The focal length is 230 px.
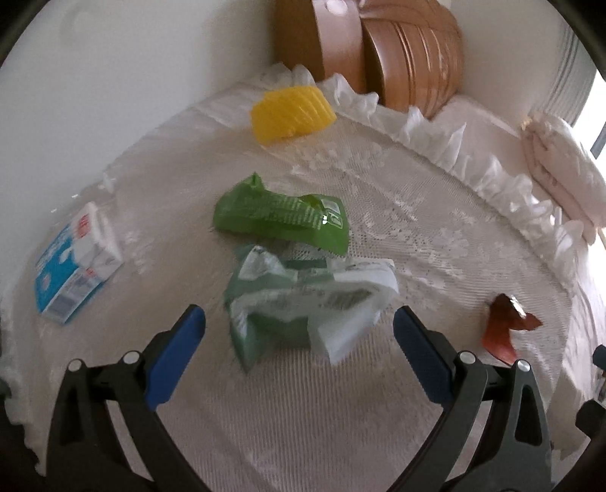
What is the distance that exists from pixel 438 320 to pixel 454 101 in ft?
4.66

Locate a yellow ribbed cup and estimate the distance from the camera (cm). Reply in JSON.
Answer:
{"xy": [292, 112], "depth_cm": 19.1}

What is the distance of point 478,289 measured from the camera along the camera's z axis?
5.43 inches

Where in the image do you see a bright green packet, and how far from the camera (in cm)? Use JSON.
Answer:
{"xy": [280, 220], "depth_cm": 14.9}

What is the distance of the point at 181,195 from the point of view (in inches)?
7.76

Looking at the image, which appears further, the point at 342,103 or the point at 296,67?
the point at 296,67

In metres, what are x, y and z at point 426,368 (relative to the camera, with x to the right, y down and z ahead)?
(0.051, 0.049, 0.074)

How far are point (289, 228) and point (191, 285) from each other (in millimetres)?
82

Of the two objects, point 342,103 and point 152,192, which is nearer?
point 152,192

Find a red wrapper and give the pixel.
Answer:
(504,326)

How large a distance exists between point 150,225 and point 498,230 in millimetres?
326

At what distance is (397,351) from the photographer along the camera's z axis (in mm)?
125

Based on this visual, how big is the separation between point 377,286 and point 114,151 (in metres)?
0.37

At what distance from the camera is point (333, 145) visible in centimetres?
22.1

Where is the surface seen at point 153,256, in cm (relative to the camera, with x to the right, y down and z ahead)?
(-12.1, 0.8, 16.7)

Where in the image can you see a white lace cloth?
[379, 235]

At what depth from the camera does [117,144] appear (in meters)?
0.23

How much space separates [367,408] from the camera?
0.358 ft

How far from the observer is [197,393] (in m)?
0.12

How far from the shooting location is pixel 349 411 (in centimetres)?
10.9

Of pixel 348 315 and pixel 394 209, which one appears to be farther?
pixel 394 209
